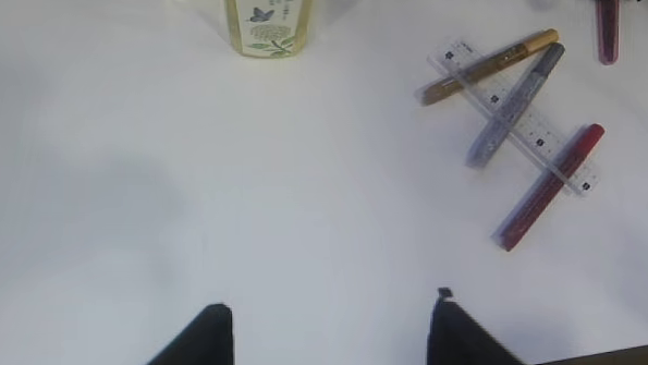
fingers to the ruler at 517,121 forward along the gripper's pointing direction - 0.34 meters
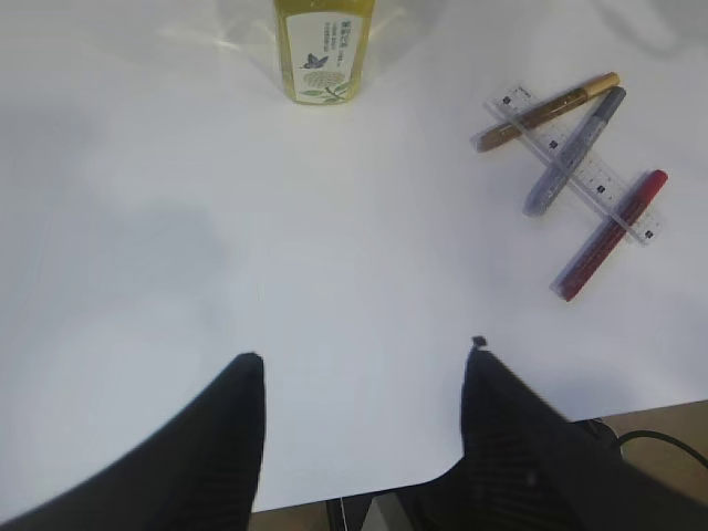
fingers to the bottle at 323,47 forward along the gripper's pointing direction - 0.26 meters
